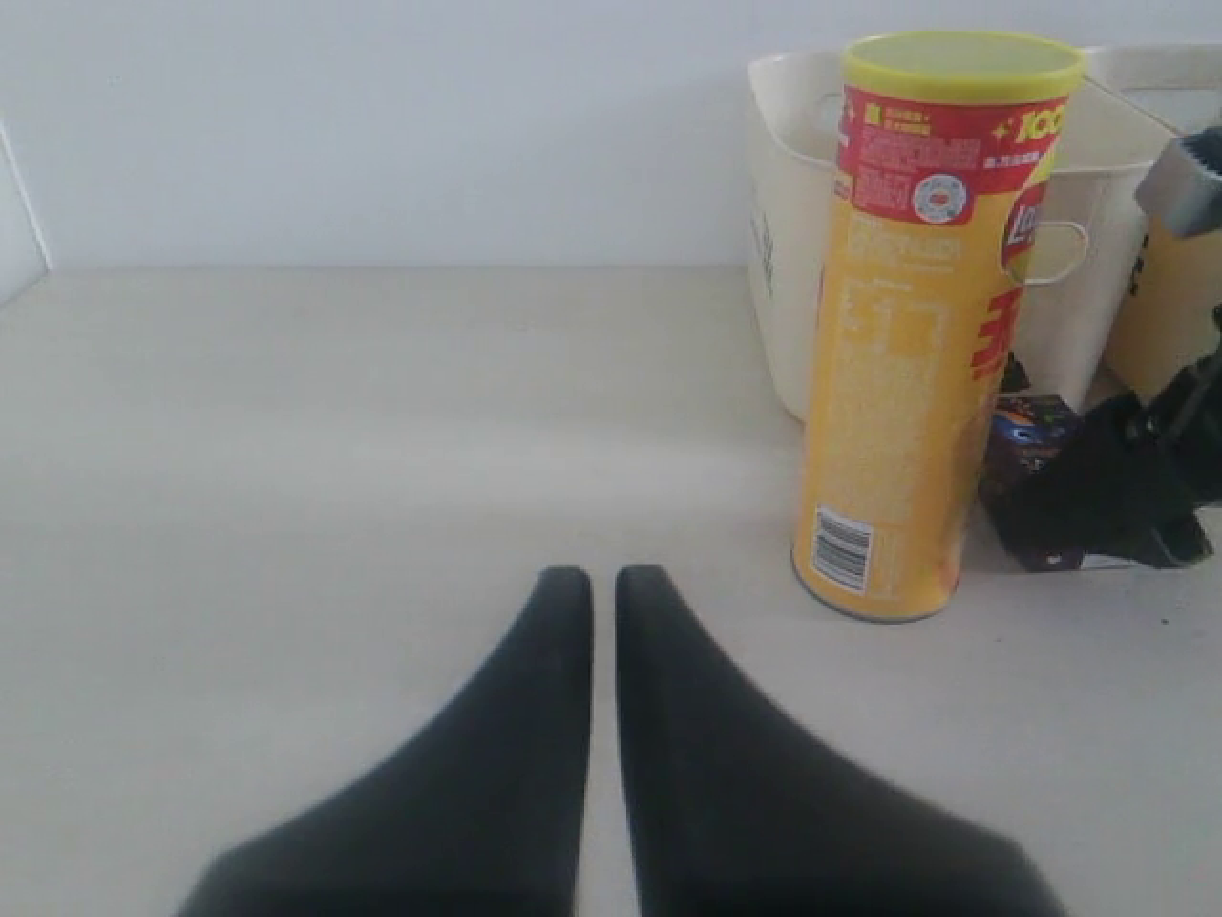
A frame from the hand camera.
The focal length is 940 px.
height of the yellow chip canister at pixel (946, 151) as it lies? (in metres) ~0.204 m
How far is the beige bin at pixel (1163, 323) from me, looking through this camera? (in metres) ~0.458 m
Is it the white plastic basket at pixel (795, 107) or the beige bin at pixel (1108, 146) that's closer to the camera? the beige bin
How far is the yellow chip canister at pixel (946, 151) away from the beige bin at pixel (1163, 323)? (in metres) ~0.251 m
